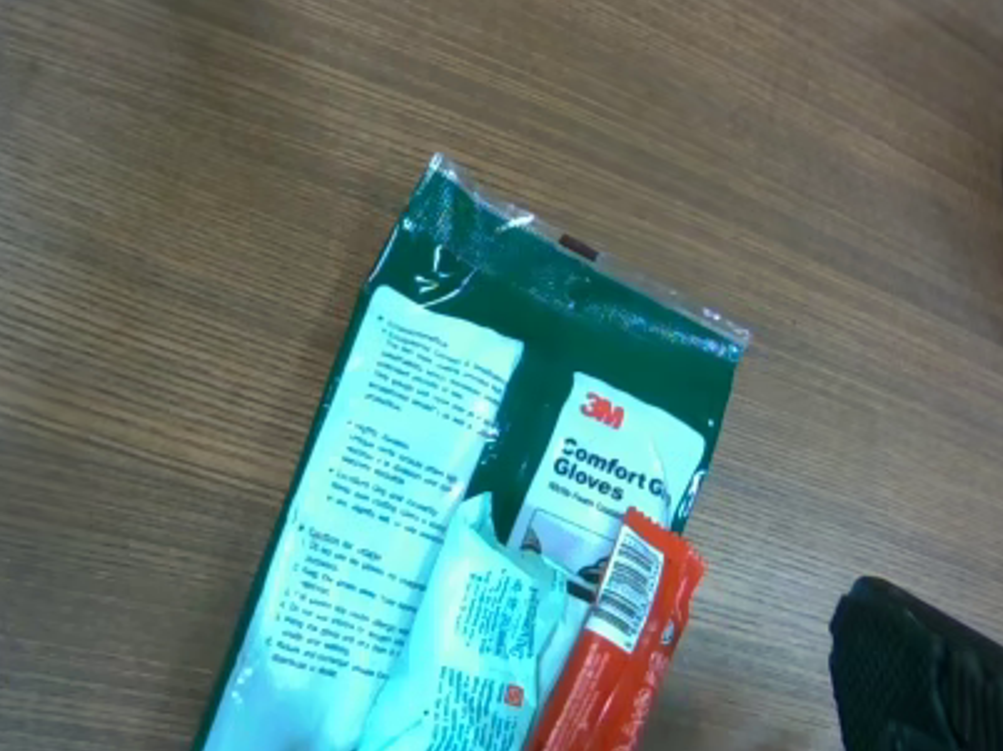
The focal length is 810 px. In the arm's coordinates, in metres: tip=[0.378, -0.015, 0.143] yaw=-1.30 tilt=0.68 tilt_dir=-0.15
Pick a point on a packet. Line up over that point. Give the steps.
Packet: at (527, 387)
Spot straight below the gripper: (240, 533)
Gap right in the picture ≈ 0.088 m
Gap up in the picture ≈ 0.046 m
Picture right, in the arm's axes = (cos(yaw), sin(yaw)) = (cos(-1.30), sin(-1.30)) = (0.267, -0.964)
Picture up, in the arm's axes = (-sin(yaw), cos(yaw)) = (0.964, 0.267)
Move = gap right × picture right + gap up × picture up = 0.088 × (0.267, -0.964) + 0.046 × (0.964, 0.267) = (0.068, -0.073) m
New position = tip + move = (0.378, -0.015) + (0.068, -0.073) = (0.446, -0.088) m
Distance to move = √(0.068² + (-0.073)²) = 0.100 m
Lined up before the move (within 0.02 m)? 0.100 ≥ 0.02, so no
